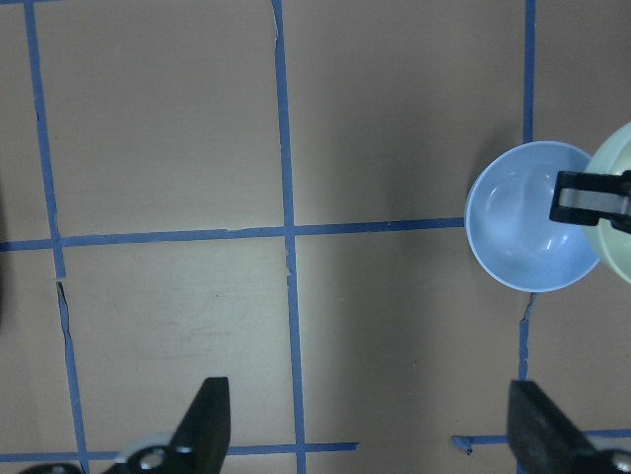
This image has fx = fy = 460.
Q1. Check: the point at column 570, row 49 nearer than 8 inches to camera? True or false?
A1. False.

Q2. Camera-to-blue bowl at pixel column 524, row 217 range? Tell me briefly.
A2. 17.9 inches from the camera.

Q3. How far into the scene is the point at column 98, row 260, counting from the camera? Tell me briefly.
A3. The point at column 98, row 260 sits about 18.8 inches away.

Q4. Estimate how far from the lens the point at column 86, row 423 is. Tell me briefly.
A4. I'd estimate 19.9 inches.

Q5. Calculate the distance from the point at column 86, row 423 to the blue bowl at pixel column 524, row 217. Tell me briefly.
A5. Roughly 20.3 inches in a straight line.

